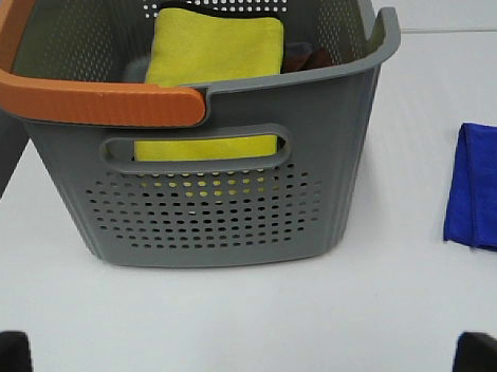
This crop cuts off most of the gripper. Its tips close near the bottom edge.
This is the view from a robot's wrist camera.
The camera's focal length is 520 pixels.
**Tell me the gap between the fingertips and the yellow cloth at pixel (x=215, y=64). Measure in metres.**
The fingertips are 0.425 metres from the yellow cloth at pixel (x=215, y=64).

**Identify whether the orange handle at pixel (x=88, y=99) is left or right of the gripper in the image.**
Left, I think.

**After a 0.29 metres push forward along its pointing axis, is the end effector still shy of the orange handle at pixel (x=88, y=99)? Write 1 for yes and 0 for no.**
0

